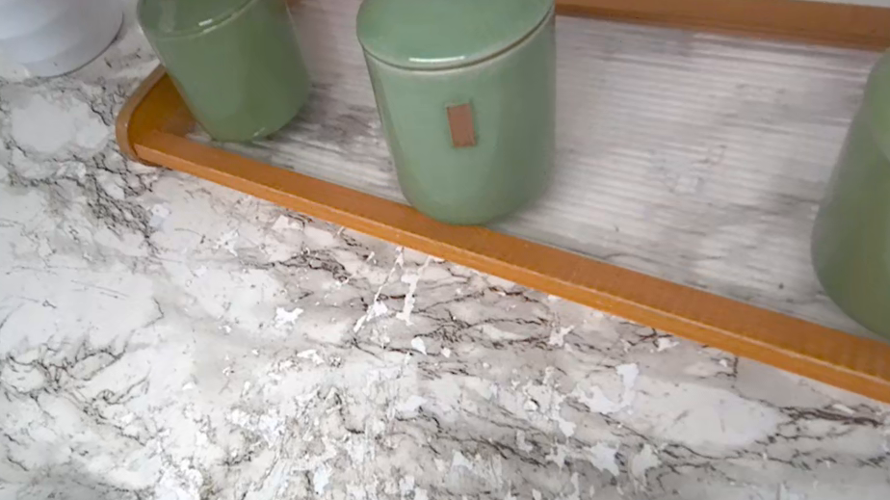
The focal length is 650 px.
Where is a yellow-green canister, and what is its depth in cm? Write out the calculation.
Location: (216, 23)
Edges: (163, 64), (287, 10)
Span in the image = sqrt((287 - 163)**2 + (64 - 10)**2) = 135 px
Actual span ~ 7.0 cm
Distance from the camera = focal length * actual span / span in the image = 650 * 7.0 / 135 = 33.7 cm
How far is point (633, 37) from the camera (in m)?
0.360
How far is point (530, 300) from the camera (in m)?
0.295
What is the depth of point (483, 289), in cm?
30.5
